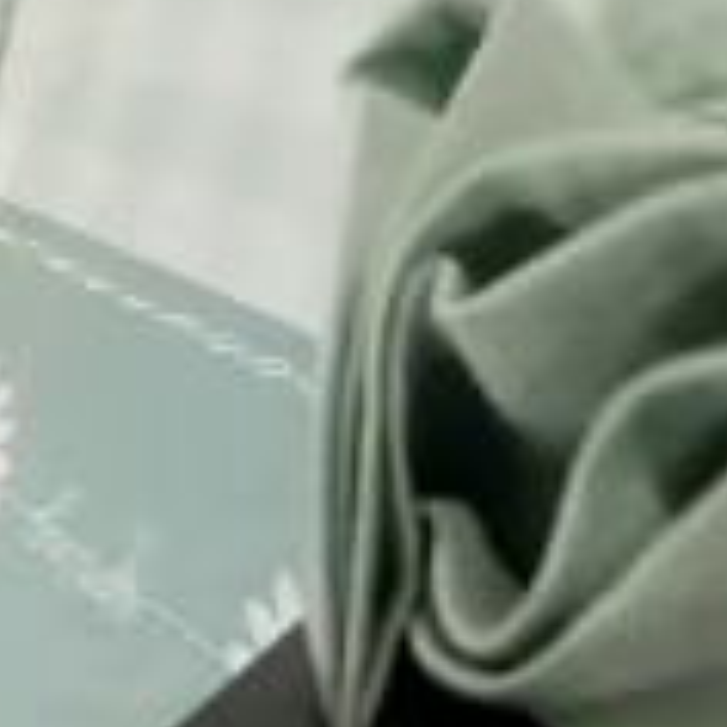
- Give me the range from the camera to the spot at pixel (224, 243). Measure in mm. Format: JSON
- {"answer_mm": 599}
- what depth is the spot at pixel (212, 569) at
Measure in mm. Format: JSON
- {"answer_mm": 575}
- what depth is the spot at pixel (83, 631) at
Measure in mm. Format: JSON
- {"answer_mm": 638}
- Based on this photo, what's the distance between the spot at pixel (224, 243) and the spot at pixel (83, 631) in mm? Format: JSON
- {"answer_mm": 190}
